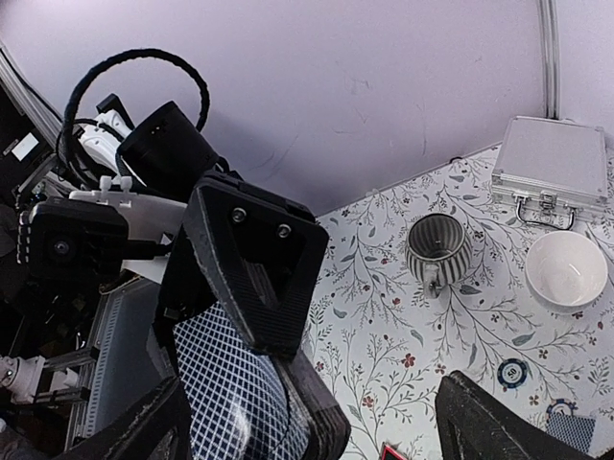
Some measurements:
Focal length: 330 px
Could you estimate how far the spot at column 105, row 356 is from the camera?

25.0 in

Could you estimate how far the spot at column 172, row 150 is from the camera?

8.1 in

Could you estimate how far the spot at column 46, row 352 is from the camera?

72.9 in

Could you estimate how far the spot at column 110, row 339 is from the camera?

26.3 in

Could you estimate how far the spot at column 125, row 303 is from the camera?

29.3 in

Could you estimate how far the spot at column 439, row 364 is from the camera?

14.9 in

Depth reading at the spot at column 259, row 57?

20.3 in

If you stretched a string from the spot at column 259, row 57 straight to the spot at column 439, row 364, how long would it be?

22.0 in

